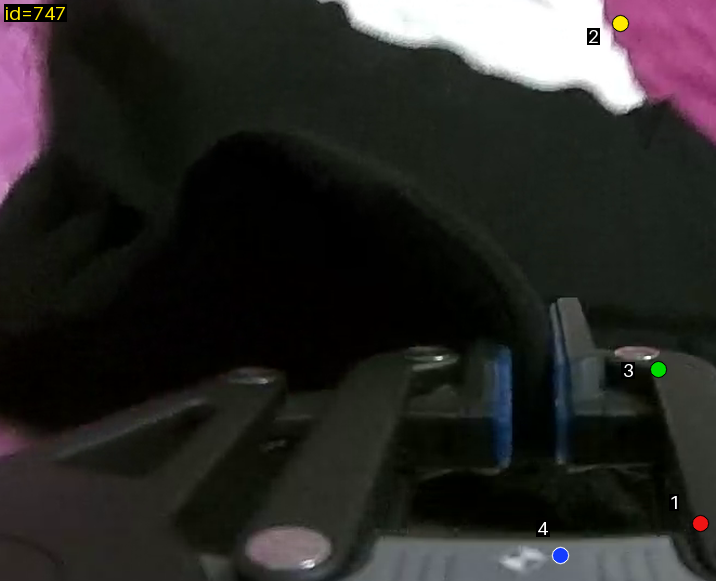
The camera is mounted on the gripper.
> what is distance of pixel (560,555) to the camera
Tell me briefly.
Maybe 6.4 centimeters.
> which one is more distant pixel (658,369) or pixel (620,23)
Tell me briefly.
I think pixel (620,23).
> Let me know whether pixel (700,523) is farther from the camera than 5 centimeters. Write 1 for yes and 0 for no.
1
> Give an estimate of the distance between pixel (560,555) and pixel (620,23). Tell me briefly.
Somewhere around 58.0 centimeters.
